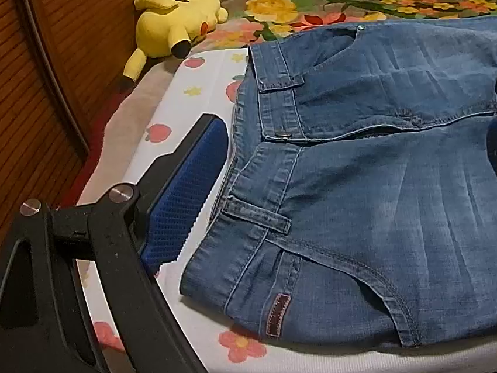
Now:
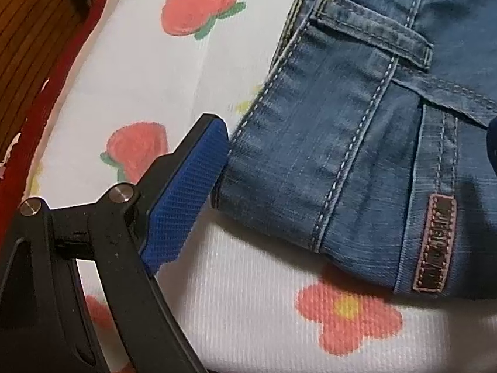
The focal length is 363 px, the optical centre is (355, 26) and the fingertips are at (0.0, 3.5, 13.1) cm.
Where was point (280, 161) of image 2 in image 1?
[208, 274]
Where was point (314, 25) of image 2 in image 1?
[223, 214]
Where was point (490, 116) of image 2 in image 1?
[322, 257]
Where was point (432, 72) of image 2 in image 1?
[289, 234]
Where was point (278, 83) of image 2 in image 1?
[207, 240]
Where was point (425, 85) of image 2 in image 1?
[283, 242]
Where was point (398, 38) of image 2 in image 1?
[268, 219]
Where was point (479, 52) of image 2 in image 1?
[323, 221]
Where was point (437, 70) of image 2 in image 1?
[293, 233]
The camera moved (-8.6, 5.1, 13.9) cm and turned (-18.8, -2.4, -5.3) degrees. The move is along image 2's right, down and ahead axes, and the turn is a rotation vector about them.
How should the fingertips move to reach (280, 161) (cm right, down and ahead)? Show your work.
Same point in image 1: (208, 274)
Lens distortion: too large to triangulate
Depth ≈ 12.1 cm
Right of the camera ≈ -2.7 cm
Down from the camera ≈ 4.8 cm
From the fingertips = (right, down, depth) − fingertips = (-2.7, 4.8, 12.1) − (0.0, 3.5, 13.1) = (-2.7, 1.3, -1.0) cm
Between the fingers? maybe
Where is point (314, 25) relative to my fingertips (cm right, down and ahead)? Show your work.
Same point in image 1: (223, 214)
Lens distortion: too large to triangulate
Depth ≈ 15.2 cm
Right of the camera = (x − centre x) × depth ÷ focal length = (314 − 355) × 15.2 ÷ 363 = -1.7 cm
Down from the camera = (y − centre y) × depth ÷ focal length = (25 − 26) × 15.2 ÷ 363 = 0.0 cm
From the fingertips = (right, down, depth) − fingertips = (-1.7, 0.0, 15.2) − (0.0, 3.5, 13.1) = (-1.7, -3.5, 2.1) cm
Between the fingers? no
